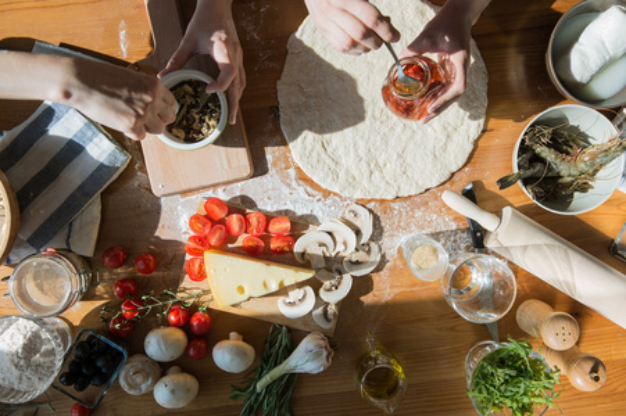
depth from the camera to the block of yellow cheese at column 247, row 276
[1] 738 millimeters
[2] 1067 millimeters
[1] 738 millimeters
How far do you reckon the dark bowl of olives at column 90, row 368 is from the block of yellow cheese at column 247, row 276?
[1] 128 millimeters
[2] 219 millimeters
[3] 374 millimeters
[2] 219 millimeters
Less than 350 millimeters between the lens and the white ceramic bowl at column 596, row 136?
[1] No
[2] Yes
[1] No
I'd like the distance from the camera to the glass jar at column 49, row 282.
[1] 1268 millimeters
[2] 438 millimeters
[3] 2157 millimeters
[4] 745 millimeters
[4] 745 millimeters
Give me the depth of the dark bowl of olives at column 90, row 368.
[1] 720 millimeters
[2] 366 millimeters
[1] 720 millimeters
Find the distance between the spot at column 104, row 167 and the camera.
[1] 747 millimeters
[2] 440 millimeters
[1] 747 millimeters
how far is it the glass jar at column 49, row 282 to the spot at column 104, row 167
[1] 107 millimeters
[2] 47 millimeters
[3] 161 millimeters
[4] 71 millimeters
[3] 161 millimeters
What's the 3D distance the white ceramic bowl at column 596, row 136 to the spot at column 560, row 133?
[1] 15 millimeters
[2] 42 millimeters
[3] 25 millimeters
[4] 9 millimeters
[2] 42 millimeters
